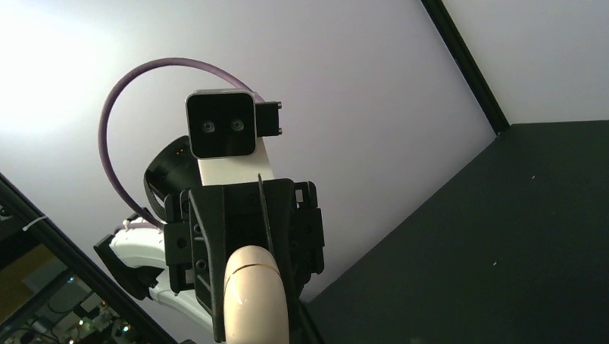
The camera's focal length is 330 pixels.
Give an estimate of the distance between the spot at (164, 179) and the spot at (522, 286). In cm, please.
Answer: About 50.4cm, straight-line.
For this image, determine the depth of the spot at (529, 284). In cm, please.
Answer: The depth is 47.2cm.
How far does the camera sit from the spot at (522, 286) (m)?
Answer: Maybe 0.477m.
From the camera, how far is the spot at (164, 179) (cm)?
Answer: The depth is 26.9cm.
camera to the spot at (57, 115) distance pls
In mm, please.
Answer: Around 656mm.
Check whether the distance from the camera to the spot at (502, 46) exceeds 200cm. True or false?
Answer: false
